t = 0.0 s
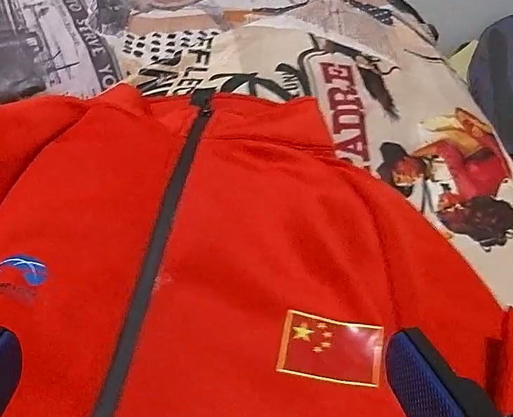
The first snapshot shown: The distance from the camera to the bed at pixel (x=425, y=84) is 44.7 centimeters.
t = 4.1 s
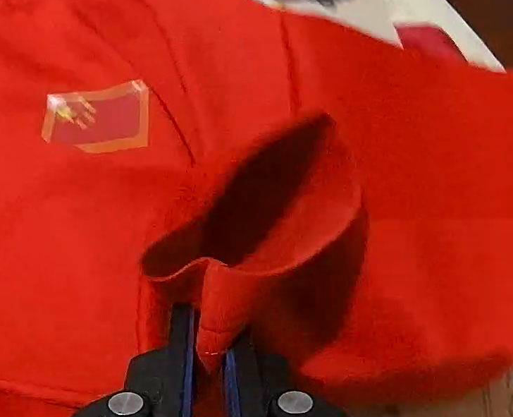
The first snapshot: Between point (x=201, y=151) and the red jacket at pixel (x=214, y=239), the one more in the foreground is the red jacket at pixel (x=214, y=239).
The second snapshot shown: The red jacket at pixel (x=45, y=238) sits 17.6 centimeters from the camera.
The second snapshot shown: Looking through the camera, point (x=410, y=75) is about 20.3 centimeters away.
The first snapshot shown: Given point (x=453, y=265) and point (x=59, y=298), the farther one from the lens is point (x=453, y=265).
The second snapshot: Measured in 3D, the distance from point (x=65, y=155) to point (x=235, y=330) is 15.0 centimeters.
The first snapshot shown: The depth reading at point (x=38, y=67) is 40.4 centimeters.
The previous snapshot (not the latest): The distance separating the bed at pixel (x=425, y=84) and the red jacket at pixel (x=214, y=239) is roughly 32.6 centimeters.
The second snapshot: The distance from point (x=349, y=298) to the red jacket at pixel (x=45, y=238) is 13.0 centimeters.
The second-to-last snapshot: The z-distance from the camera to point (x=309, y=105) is 36.2 centimeters.
